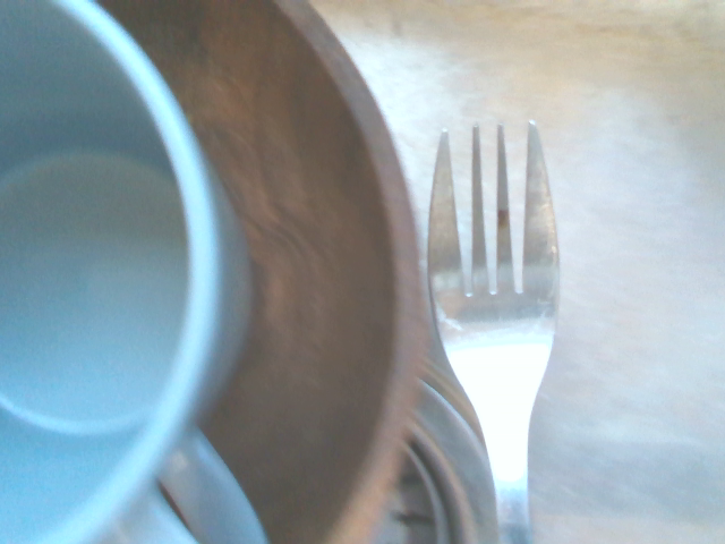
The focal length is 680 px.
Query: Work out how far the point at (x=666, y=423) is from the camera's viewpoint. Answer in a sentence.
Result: In camera coordinates, the point at (x=666, y=423) has a depth of 20.4 centimetres.
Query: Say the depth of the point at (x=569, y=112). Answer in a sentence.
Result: The distance from the camera to the point at (x=569, y=112) comes out to 21.7 centimetres.
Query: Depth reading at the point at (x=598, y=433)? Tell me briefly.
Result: The scene depth at the point at (x=598, y=433) is 20.4 centimetres.
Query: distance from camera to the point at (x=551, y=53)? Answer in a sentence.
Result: The image puts the point at (x=551, y=53) at a depth of 22.0 centimetres.
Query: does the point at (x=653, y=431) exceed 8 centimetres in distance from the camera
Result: yep
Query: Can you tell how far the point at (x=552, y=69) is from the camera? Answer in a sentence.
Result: The distance from the camera to the point at (x=552, y=69) comes out to 22.0 centimetres.
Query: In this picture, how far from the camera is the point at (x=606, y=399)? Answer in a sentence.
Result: From where the picture was taken, the point at (x=606, y=399) is about 20.5 centimetres away.
